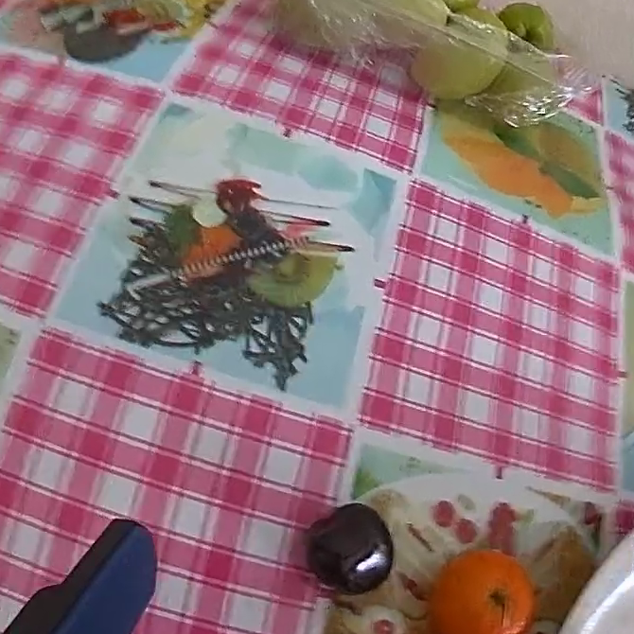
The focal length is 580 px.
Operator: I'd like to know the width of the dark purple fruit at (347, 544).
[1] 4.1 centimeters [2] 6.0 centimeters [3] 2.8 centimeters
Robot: [3] 2.8 centimeters
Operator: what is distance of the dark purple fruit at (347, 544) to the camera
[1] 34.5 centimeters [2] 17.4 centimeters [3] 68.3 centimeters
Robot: [2] 17.4 centimeters
